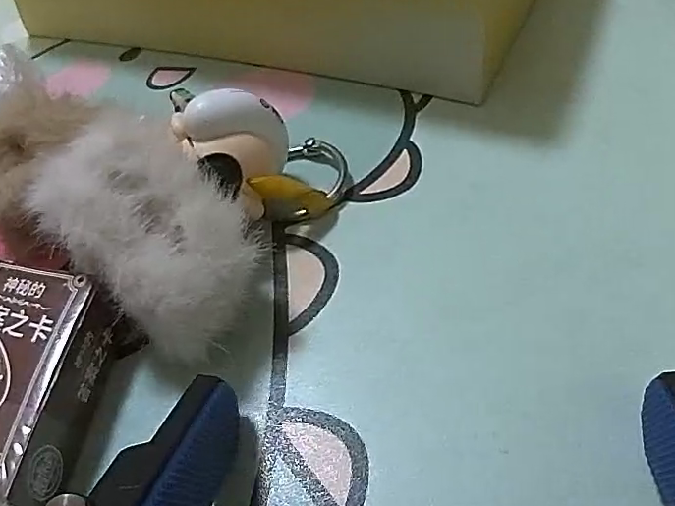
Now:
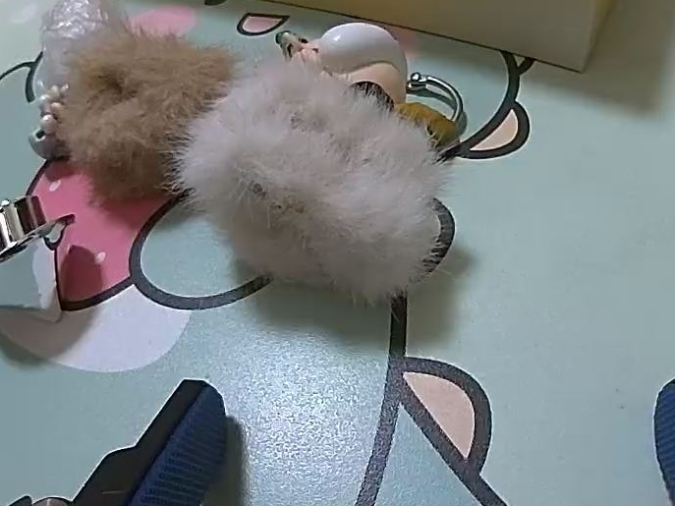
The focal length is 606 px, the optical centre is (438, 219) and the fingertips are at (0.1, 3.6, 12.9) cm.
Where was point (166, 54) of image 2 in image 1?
[61, 115]
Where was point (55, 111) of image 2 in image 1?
out of view
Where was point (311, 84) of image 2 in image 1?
[148, 146]
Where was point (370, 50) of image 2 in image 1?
[229, 120]
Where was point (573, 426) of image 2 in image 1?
[452, 473]
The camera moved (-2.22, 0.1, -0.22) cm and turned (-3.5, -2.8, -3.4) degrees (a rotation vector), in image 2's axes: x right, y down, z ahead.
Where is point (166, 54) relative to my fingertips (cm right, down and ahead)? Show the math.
Same point in image 1: (61, 115)
Lens distortion: too large to triangulate
Depth ≈ 15.0 cm
Right of the camera ≈ -7.5 cm
Down from the camera ≈ -4.5 cm
From the fingertips = (right, down, depth) − fingertips = (-7.5, -4.5, 15.0) − (0.1, 3.6, 12.9) = (-7.6, -8.1, 2.1) cm
Would the fingertips close on that exact spot? no
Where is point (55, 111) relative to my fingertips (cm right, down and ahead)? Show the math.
Same point in image 1: out of view, so can't triangulate
Depth ≈ 15.8 cm
Right of the camera ≈ -11.8 cm
Down from the camera ≈ -3.4 cm
From the fingertips = (right, down, depth) − fingertips = (-11.8, -3.4, 15.8) − (0.1, 3.6, 12.9) = (-11.9, -7.0, 2.9) cm
Would the fingertips close on that exact spot? no
